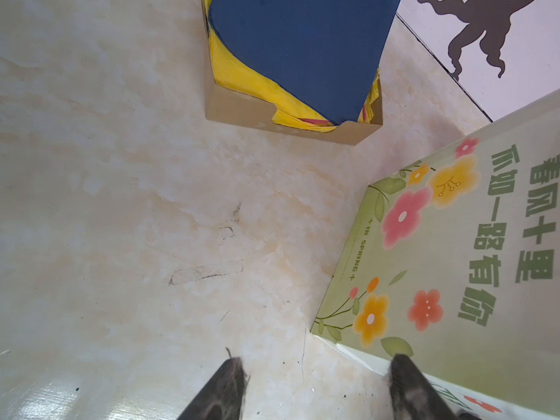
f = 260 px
How should the TCP move vertically in its camera image, up or down, to point straight at the brown box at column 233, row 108?
Answer: Up.
For alignment with the brown box, would you move the gripper left or right?
Answer: Left.
How far does the TCP still need to travel forward to reach the level of the brown box in millimetres?
Answer: 228mm.
